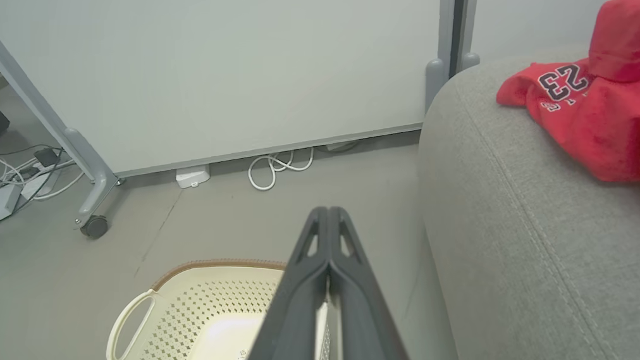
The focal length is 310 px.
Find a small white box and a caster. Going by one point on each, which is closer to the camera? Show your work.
Small white box: at (190, 176), depth ≈ 90.9 cm
Caster: at (95, 228), depth ≈ 81.6 cm
Comparison: 81.6 < 90.9
Closer to the camera: caster
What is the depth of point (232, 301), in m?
0.55
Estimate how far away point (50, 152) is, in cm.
115.6
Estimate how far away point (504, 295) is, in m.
0.23
